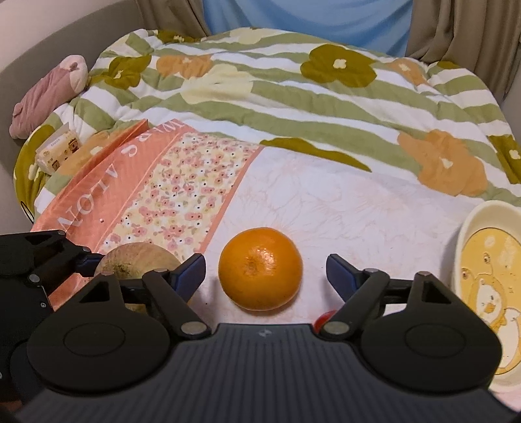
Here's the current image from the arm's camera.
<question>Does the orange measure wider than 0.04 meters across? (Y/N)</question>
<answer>Y.</answer>
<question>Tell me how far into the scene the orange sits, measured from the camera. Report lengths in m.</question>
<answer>0.152</answer>
